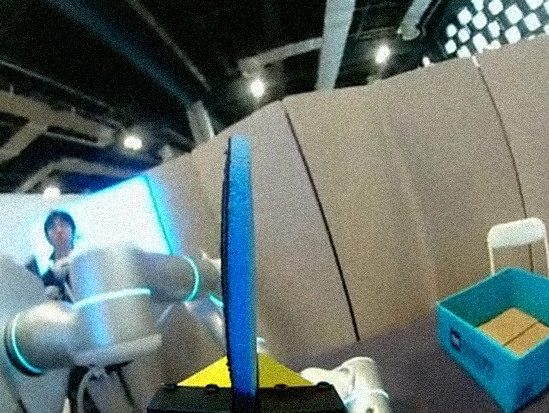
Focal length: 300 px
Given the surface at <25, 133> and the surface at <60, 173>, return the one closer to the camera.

The surface at <25, 133>.

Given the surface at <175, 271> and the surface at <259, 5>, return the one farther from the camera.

The surface at <259, 5>.

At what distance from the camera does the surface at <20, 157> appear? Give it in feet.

Around 13.2 feet.

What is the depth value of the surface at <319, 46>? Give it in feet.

Around 16.6 feet.

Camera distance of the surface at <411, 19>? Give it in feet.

Around 14.8 feet.

